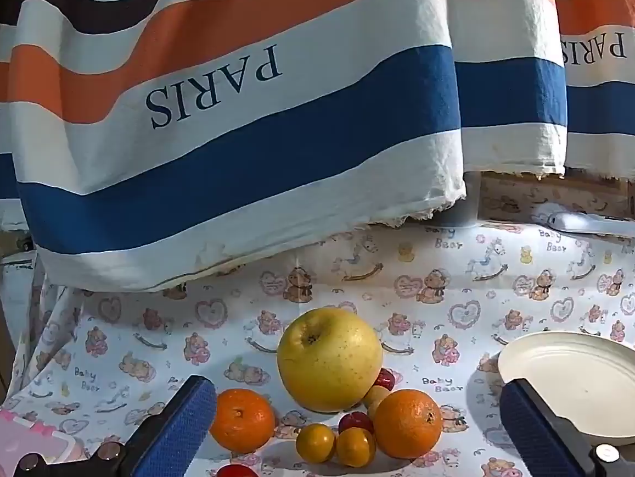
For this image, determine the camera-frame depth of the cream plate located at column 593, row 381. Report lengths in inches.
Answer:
10.8 in
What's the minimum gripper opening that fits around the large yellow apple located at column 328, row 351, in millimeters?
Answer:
82 mm
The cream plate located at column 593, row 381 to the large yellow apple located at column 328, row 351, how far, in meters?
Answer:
0.272 m
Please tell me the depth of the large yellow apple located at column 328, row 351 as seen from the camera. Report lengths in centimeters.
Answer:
24.0 cm
